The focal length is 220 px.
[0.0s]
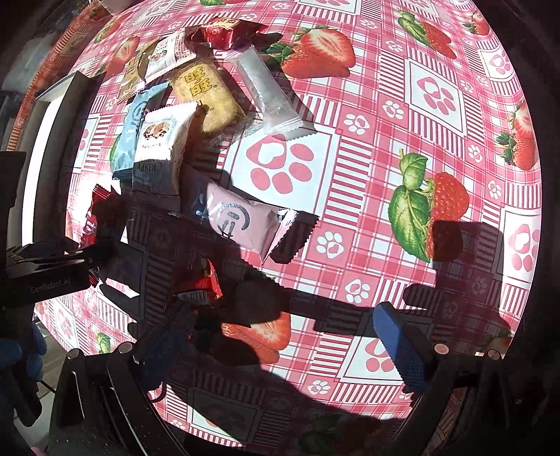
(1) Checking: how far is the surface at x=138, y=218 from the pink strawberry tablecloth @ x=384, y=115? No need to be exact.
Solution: Roughly 33 cm in a straight line.
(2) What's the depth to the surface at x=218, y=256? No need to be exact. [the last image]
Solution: 23 cm, roughly.
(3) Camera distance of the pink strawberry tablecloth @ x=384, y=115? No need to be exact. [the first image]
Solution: Its depth is about 21 cm.
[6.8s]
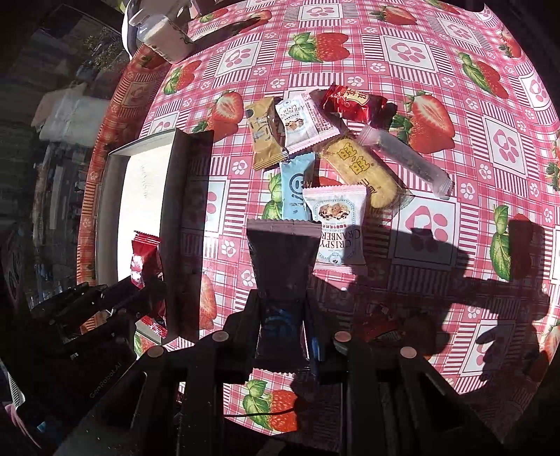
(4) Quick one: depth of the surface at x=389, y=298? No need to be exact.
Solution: Around 19 cm.
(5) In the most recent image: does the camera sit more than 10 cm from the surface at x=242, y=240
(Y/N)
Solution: Y
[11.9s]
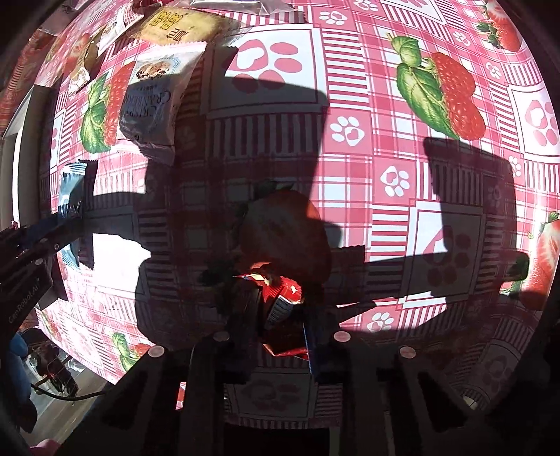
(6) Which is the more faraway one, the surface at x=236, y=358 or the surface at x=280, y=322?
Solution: The more distant is the surface at x=280, y=322.
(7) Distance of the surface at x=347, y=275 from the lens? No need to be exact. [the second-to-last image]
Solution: Its depth is about 21 cm.
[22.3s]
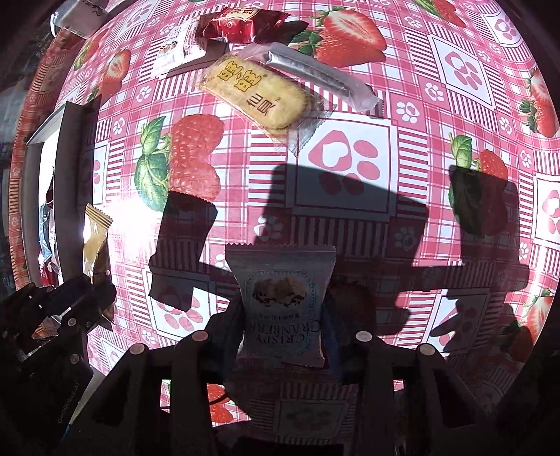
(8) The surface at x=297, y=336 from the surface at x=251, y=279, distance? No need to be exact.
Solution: They're about 4 cm apart.
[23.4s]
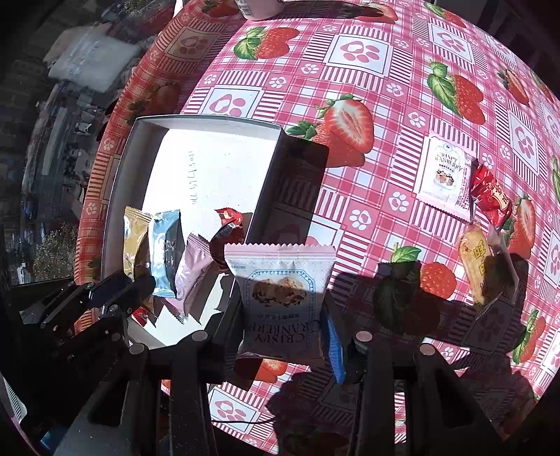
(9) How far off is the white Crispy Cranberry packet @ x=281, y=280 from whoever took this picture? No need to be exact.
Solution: I'd estimate 9 cm.
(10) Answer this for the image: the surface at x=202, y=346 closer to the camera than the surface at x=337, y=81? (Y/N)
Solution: Y
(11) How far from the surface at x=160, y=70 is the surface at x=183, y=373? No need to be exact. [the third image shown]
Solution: 20 cm
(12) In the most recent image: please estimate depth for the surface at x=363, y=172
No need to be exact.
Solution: Close to 21 cm.
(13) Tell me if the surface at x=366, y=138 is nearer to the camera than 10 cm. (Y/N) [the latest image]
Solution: N
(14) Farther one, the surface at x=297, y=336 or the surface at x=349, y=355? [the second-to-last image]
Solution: The surface at x=297, y=336 is the farther one.
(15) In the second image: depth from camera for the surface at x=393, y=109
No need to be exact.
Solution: Close to 19 cm.
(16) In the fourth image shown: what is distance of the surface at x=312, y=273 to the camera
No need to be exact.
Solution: Somewhere near 9 cm.
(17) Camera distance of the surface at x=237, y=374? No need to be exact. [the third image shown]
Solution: Around 6 cm.
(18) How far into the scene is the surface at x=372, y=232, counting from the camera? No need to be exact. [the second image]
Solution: Approximately 20 cm.
